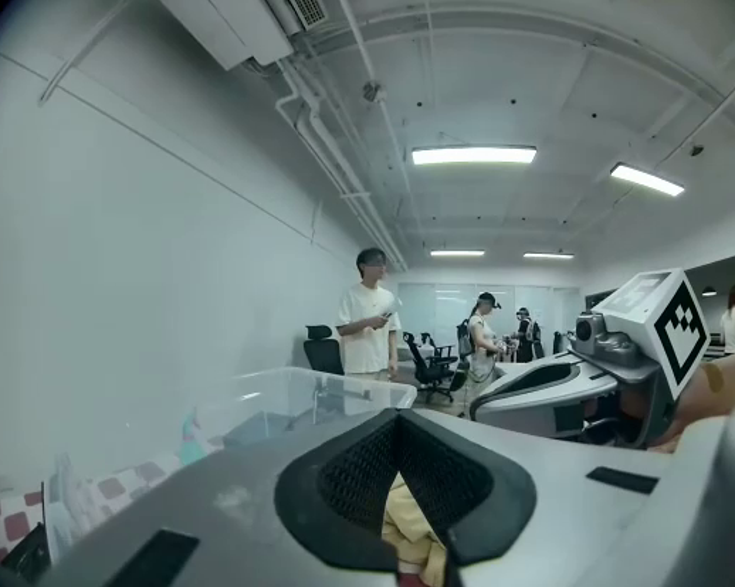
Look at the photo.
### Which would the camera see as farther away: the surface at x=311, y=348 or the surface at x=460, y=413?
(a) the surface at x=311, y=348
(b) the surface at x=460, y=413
(b) the surface at x=460, y=413

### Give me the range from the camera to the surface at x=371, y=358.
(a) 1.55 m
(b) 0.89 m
(a) 1.55 m

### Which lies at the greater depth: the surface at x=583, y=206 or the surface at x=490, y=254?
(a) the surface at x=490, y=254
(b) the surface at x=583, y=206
(a) the surface at x=490, y=254

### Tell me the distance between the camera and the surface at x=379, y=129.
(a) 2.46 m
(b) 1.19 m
(a) 2.46 m

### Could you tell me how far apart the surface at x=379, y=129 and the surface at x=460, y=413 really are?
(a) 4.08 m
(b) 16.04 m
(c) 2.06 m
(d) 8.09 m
(a) 4.08 m

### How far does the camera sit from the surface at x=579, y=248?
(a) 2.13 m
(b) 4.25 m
(b) 4.25 m

